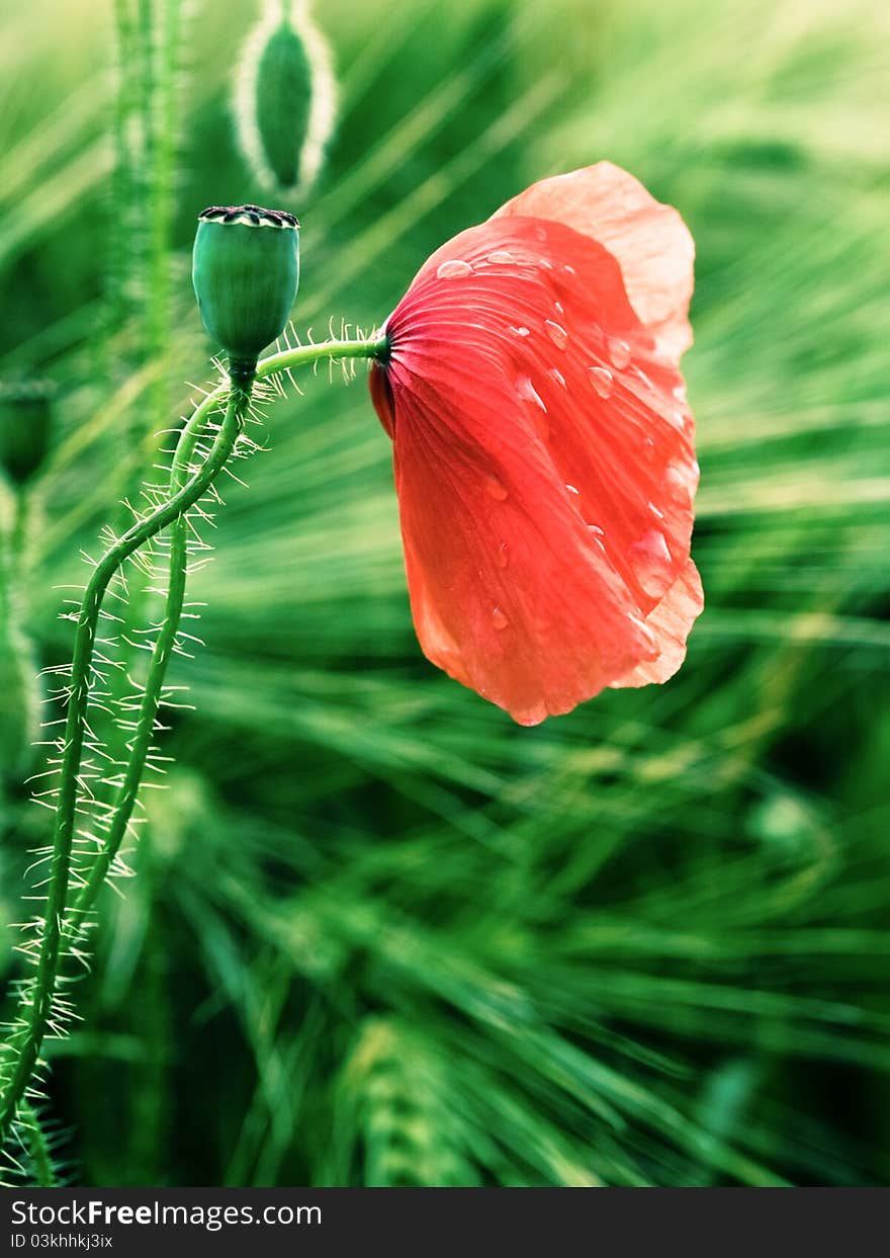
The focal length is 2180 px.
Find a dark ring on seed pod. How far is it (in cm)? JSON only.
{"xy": [248, 216], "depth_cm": 20.5}
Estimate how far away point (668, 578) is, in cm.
24.2
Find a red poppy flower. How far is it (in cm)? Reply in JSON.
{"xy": [548, 445], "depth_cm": 24.9}
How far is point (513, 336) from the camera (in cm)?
23.9
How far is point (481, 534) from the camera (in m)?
0.24
